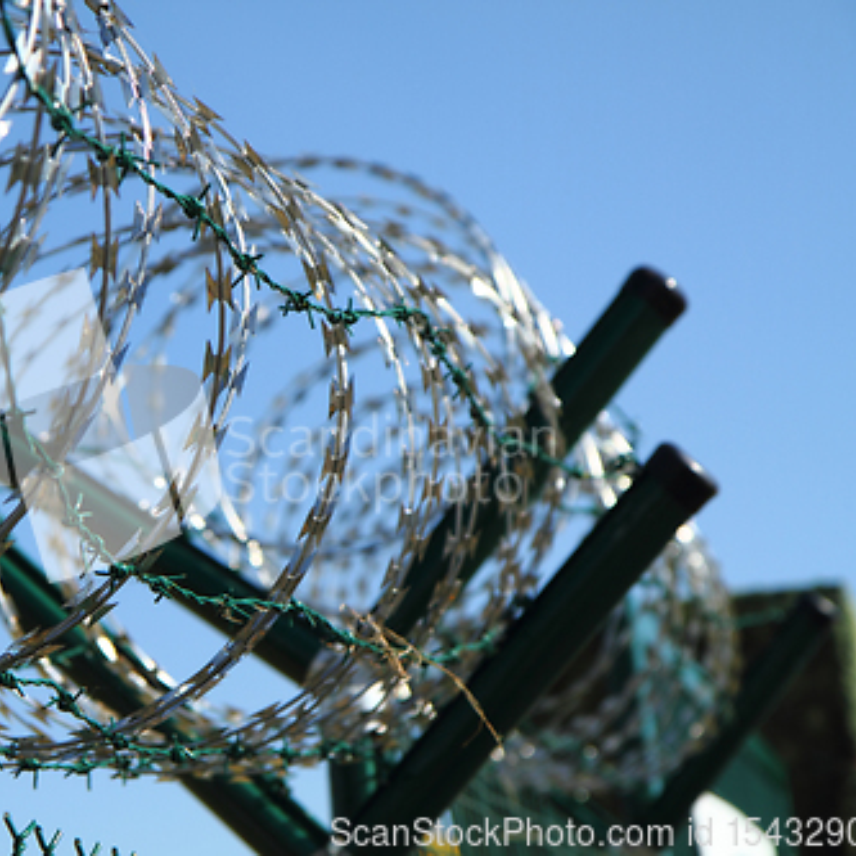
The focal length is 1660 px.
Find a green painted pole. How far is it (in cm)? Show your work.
Pixel: (543, 641)
Endpoints: (363, 852), (692, 461)
Apparent span = sqrt((692 - 363)**2 + (852 - 461)**2) = 511 px
True span ~ 45.0 cm
Depth = focal length * true span / apparent span = 1660 * 45.0 / 511 = 146.2 cm
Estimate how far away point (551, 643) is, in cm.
146.2
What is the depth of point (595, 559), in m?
1.475
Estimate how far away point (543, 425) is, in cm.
153.6
